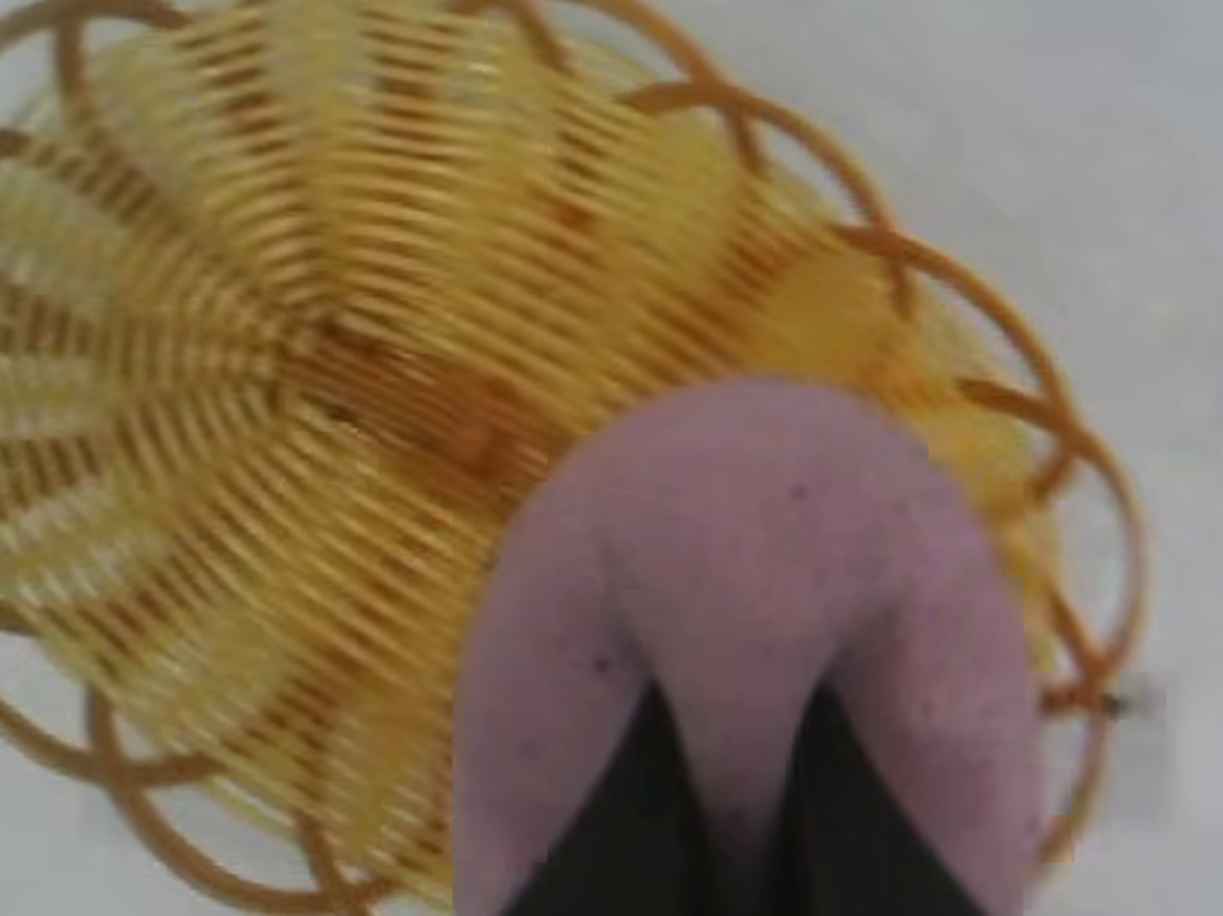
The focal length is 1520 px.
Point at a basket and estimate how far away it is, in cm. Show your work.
Position in the image: (331, 233)
Endpoints: (179, 870), (778, 107)
Apparent size = √((778 - 179)² + (870 - 107)²) = 970 px
True size ≈ 14.5 cm
Depth = focal length × true size / apparent size = 1520 × 14.5 / 970 = 22.7 cm
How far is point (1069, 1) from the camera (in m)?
0.248
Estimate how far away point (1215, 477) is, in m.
0.247
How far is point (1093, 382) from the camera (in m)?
0.246
